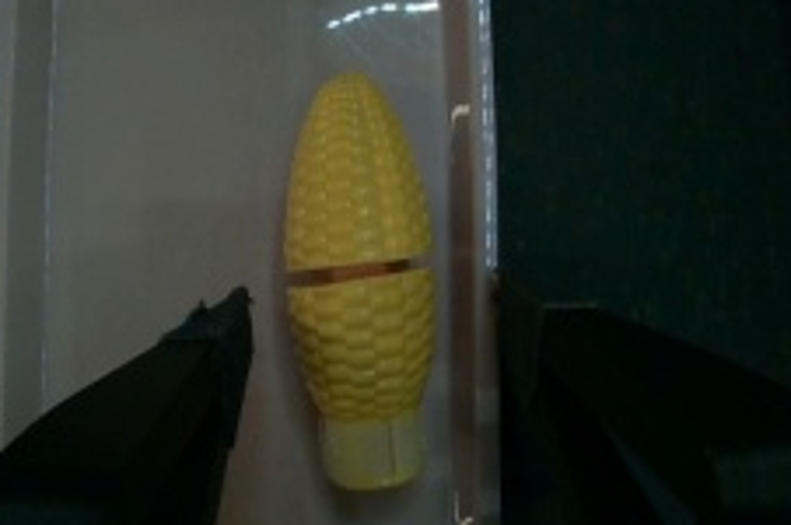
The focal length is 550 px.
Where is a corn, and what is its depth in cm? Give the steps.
Location: (358, 229)
Endpoints: (290, 286), (433, 277)
Size in pixels = sqrt((433 - 290)^2 + (286 - 277)^2) = 143 px
Actual size ≈ 3.6 cm
Distance from the camera = focal length * actual size / size in pixels = 550 * 3.6 / 143 = 13.8 cm
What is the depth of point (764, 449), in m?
0.072
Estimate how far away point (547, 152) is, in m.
0.158
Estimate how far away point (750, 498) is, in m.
0.071
